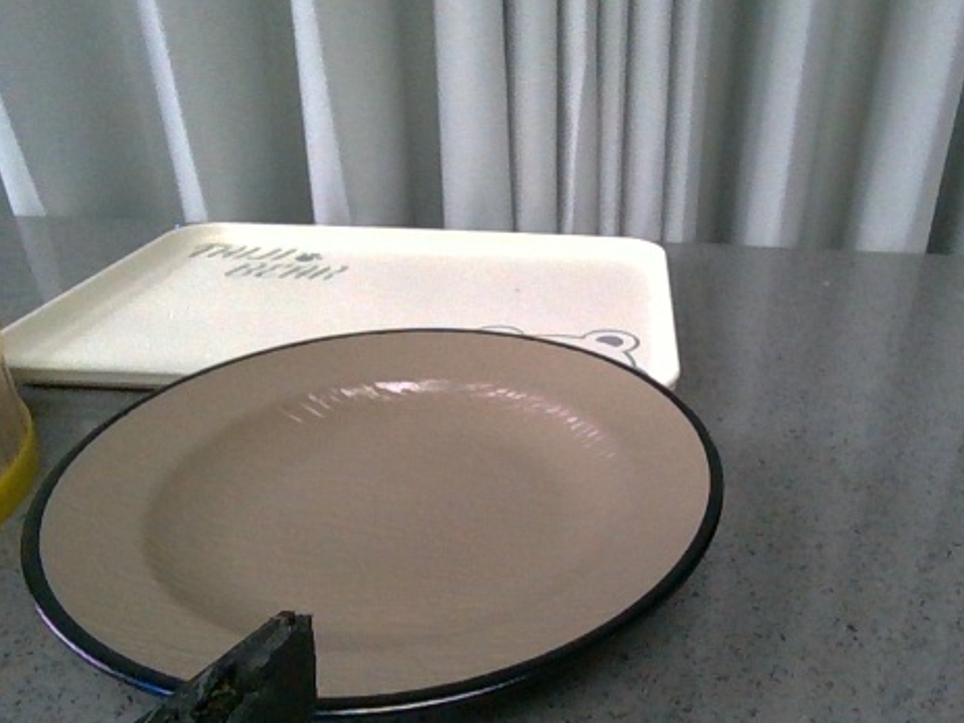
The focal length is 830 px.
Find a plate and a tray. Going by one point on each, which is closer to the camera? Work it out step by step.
Plate: at (379, 505), depth ≈ 31.8 cm
Tray: at (350, 285), depth ≈ 58.9 cm
Comparison: 31.8 < 58.9
Closer: plate
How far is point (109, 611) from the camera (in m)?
0.223
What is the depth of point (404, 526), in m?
0.308
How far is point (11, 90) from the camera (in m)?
0.666
